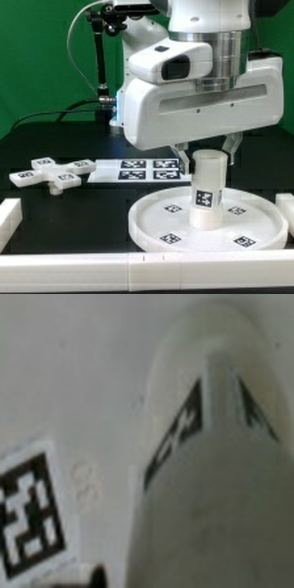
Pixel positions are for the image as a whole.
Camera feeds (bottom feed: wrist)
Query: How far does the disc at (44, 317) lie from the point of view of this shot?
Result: The distance between the lens and the disc at (44, 317) is 15.3 cm.
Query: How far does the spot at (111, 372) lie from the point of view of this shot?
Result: The distance between the lens and the spot at (111, 372) is 15.5 cm.
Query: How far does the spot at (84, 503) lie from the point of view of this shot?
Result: The distance between the lens and the spot at (84, 503) is 16.4 cm.
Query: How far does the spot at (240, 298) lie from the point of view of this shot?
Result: The distance between the lens and the spot at (240, 298) is 14.8 cm.
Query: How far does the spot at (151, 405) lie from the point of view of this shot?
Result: The distance between the lens and the spot at (151, 405) is 15.1 cm.
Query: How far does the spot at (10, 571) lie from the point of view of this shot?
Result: The distance between the lens and the spot at (10, 571) is 17.0 cm.
